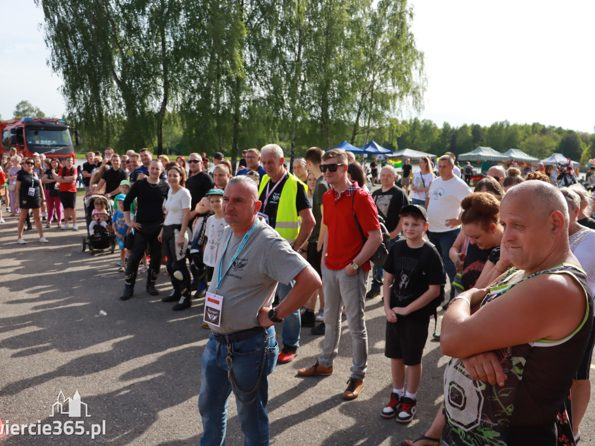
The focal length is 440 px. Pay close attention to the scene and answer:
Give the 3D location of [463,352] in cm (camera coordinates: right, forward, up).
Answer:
(55, 146, -43)

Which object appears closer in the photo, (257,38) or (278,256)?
(278,256)

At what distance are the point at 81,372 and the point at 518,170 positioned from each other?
579 cm

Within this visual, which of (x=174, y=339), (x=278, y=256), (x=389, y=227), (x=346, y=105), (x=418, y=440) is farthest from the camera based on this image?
(x=346, y=105)

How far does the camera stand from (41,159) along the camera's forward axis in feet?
48.3

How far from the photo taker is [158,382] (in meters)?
4.17

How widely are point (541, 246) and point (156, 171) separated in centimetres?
613

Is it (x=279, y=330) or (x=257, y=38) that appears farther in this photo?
(x=257, y=38)

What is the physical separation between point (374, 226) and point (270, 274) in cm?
167

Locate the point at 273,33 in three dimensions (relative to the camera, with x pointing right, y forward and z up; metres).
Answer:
(-1.31, 24.56, 10.60)

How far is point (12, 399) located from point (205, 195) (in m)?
3.33

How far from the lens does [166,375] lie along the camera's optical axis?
14.2 ft

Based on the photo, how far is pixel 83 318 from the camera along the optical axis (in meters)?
5.90

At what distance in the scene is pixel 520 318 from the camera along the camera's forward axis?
1.34 metres

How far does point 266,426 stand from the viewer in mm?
2610

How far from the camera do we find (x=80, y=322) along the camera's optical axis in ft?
18.8

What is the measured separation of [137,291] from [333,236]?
14.4 feet

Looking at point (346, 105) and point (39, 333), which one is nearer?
point (39, 333)

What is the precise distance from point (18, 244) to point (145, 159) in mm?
4315

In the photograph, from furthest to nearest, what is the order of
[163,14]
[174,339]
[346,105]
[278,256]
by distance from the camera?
[346,105], [163,14], [174,339], [278,256]

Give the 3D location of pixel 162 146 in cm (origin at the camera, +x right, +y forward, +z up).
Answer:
(-758, 2476, 432)

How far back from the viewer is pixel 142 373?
14.3 ft

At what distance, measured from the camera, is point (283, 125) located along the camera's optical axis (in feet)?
85.7
